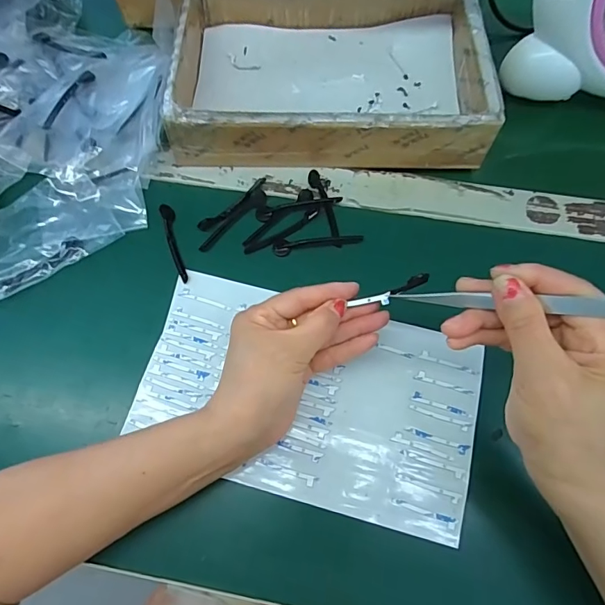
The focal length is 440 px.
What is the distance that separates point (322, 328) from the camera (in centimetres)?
27.0

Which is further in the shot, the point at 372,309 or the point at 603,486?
the point at 372,309

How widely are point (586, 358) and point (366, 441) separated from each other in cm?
15.2

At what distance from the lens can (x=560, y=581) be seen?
0.297 meters

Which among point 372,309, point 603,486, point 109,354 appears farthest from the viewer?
point 109,354

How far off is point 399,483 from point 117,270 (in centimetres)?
27.0

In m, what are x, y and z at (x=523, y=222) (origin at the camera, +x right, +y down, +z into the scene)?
(0.187, -0.068, 0.381)

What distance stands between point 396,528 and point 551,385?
149 mm

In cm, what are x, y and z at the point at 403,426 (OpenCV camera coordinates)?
(7.2, 8.9, 32.1)

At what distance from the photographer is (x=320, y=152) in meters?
0.381

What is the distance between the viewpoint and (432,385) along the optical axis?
33.2 centimetres

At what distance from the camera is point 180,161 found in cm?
39.0

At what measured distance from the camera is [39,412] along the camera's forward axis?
1.047 feet

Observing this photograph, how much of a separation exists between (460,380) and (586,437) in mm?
119

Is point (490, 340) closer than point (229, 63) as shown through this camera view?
Yes

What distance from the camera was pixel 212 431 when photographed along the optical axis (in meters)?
0.259

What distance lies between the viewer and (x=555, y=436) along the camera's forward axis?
221mm

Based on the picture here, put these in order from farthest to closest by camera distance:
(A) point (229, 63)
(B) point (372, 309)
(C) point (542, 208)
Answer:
(A) point (229, 63) > (C) point (542, 208) > (B) point (372, 309)

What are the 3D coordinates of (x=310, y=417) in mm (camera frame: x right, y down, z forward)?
(6, 83, 321)

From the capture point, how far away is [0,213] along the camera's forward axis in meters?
0.373

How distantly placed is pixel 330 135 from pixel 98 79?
0.230 meters

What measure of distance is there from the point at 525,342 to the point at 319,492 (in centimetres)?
16.9

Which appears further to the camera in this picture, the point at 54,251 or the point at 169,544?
the point at 54,251
